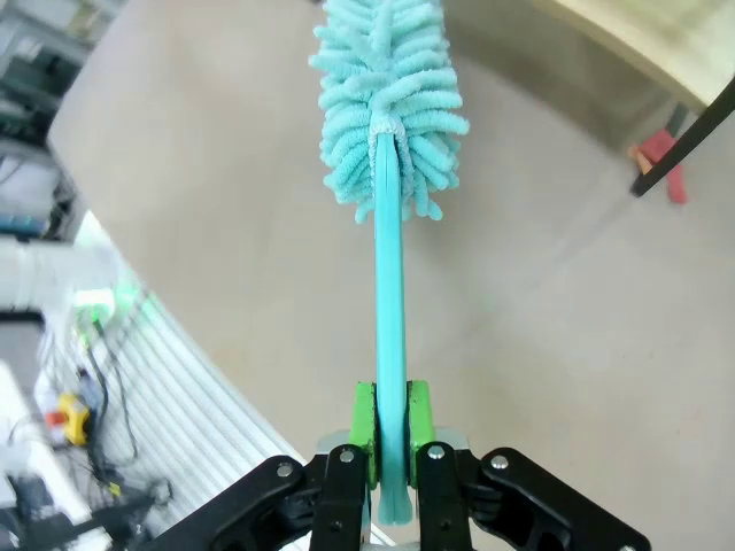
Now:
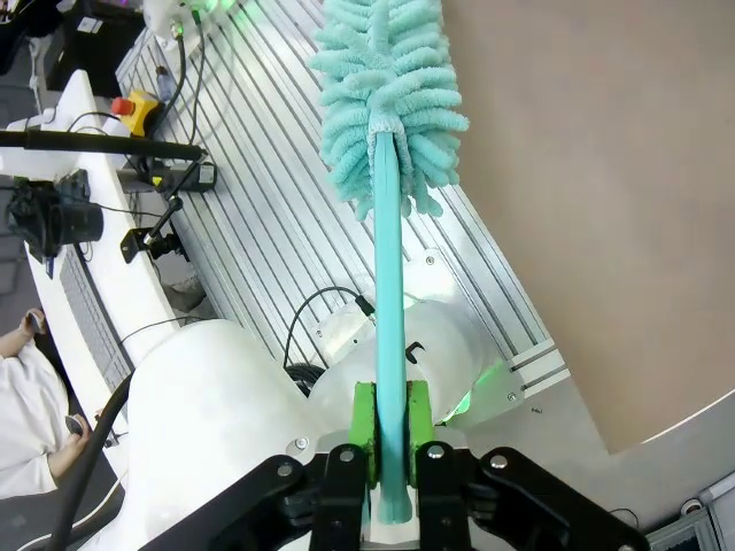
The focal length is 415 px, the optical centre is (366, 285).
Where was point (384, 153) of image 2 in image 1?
moved
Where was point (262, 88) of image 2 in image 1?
[189, 407]
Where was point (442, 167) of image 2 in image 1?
moved
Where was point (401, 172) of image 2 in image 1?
moved
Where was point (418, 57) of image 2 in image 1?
moved
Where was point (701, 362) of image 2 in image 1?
out of view
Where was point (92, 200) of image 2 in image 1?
[56, 506]
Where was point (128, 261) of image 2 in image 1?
out of view
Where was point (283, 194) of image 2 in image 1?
hidden
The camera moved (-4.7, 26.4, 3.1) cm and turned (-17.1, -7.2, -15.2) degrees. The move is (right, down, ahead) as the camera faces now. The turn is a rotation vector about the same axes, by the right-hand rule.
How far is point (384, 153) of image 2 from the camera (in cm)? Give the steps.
Match in image 1: it moved, so can't triangulate
Estimated depth ≈ 14.1 cm
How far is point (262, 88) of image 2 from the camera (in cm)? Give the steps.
Match in image 1: (189, 407)
Lens distortion: too large to triangulate
Estimated depth ≈ 62.4 cm
